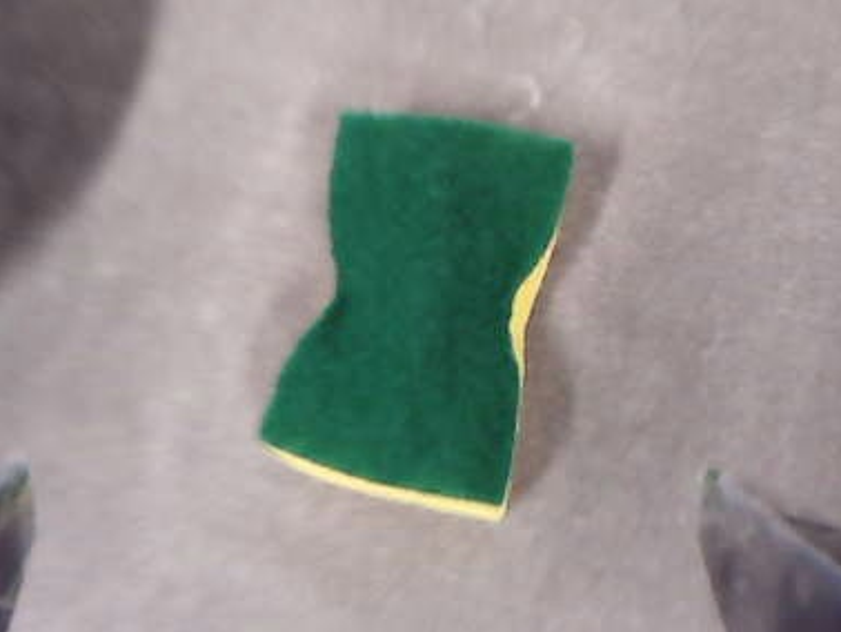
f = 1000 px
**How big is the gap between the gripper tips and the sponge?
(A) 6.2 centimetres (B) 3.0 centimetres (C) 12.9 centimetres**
(C) 12.9 centimetres

